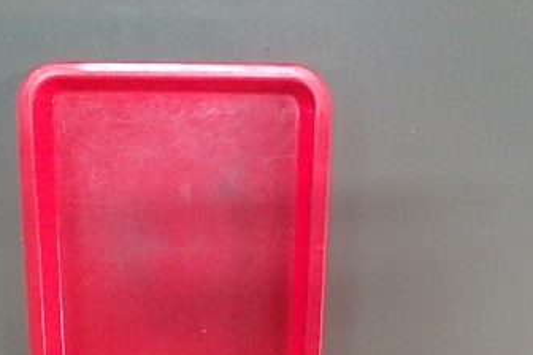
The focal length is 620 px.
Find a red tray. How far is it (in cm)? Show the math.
Position in the image: (175, 178)
Opposite edges: (26, 245), (324, 245)
Apparent size = 324 − 26 = 298 px
Physical size ≈ 26.1 cm
Depth = focal length × physical size / apparent size = 620 × 26.1 / 298 = 54.3 cm
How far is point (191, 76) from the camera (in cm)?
51.2
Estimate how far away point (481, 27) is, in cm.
53.1
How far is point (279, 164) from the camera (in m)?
0.55
